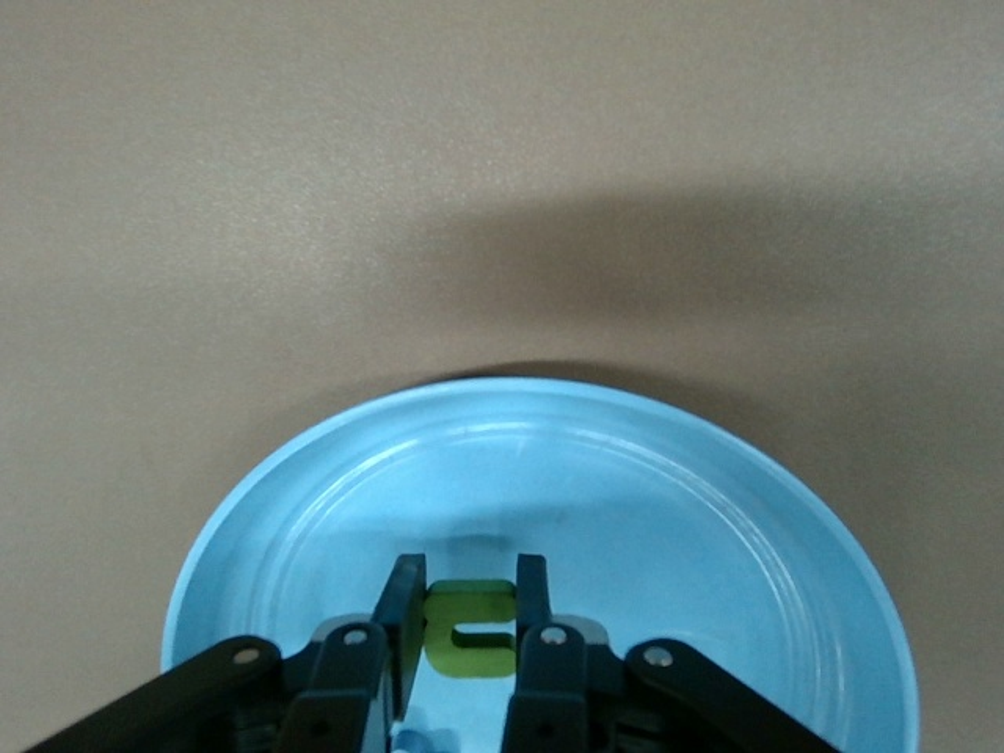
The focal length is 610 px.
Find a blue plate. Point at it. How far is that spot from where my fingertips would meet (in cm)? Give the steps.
Where the fingertips would meet: at (468, 613), depth ≈ 16.4 cm
Blue plate: at (670, 529), depth ≈ 16.6 cm
Forward = object depth - fingertip depth = 16.6 - 16.4 = 0.2 cm
Right of the fingertips ≈ 5.5 cm
Down from the fingertips ≈ -2.2 cm
Distance = √(forward² + right² + down²) = √(0.2² + 5.5² + (-2.2)²) = 5.9 cm
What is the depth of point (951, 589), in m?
0.169
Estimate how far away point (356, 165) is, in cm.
15.6
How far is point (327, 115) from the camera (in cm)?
15.4
